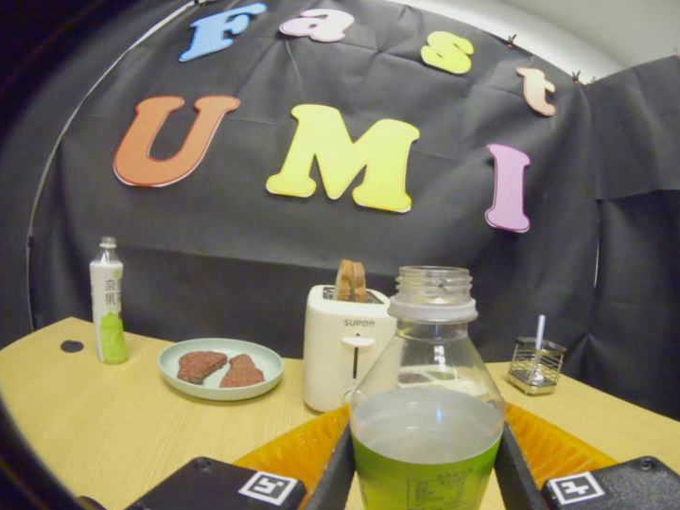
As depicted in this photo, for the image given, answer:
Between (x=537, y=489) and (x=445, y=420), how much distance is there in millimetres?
43

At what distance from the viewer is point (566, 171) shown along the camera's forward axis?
2.601ft

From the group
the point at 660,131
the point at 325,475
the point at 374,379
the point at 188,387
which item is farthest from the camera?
the point at 660,131

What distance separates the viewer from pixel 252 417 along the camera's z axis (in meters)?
0.303

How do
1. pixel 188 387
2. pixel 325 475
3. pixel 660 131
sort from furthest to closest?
pixel 660 131
pixel 188 387
pixel 325 475

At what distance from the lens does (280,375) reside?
40.3cm

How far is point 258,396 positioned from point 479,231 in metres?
0.653

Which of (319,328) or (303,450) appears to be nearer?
(303,450)

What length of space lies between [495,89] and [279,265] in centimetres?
91.2

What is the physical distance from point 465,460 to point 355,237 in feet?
1.963

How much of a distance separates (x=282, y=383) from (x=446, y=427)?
1.324ft

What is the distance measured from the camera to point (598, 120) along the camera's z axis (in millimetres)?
799

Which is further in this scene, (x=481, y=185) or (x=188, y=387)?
(x=481, y=185)

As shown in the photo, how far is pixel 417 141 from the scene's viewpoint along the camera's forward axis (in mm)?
714

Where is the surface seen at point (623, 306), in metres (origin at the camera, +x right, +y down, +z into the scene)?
(0.893, 0.169, 0.647)

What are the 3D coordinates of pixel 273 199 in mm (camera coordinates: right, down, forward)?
(-147, -136, 634)

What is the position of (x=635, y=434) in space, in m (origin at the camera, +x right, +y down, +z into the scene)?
(0.364, 0.271, 0.179)

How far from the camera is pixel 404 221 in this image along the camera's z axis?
684 millimetres

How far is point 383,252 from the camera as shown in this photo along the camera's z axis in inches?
26.29

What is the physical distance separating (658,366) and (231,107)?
145.1 centimetres

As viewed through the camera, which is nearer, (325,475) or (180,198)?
(325,475)

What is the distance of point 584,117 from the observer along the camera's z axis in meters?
0.831

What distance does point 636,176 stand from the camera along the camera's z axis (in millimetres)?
640
